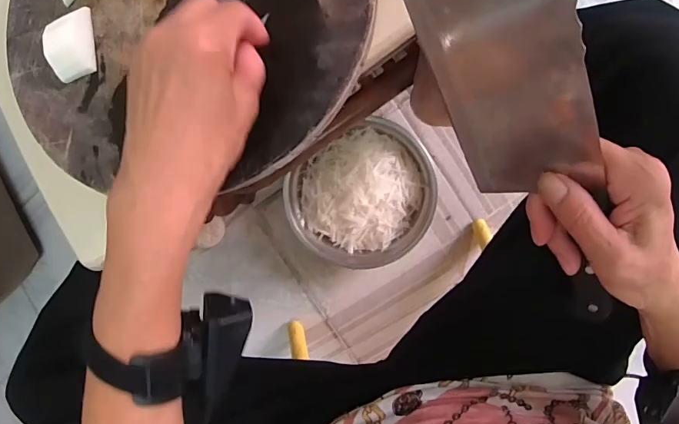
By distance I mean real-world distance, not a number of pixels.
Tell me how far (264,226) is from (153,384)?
59.9 cm

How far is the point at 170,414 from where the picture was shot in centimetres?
25.8

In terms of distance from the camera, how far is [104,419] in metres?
0.237

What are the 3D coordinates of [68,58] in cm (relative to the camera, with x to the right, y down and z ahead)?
(-19.5, -11.0, 28.9)

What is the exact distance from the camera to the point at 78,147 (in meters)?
0.316

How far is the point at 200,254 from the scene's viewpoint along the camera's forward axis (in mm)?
855

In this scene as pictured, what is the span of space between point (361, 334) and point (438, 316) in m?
0.435

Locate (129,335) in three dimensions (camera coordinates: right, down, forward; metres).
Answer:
(-0.109, 0.067, 0.226)

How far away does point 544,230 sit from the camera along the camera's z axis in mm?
253

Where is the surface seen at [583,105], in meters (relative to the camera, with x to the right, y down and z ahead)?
(0.116, -0.048, 0.198)

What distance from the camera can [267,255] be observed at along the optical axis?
84.0cm

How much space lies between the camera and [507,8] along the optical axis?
0.184 meters

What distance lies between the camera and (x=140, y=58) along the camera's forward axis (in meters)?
0.213

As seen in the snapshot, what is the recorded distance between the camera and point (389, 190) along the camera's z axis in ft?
2.424

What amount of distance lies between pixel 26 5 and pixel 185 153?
0.842ft

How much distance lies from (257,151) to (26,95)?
0.689ft
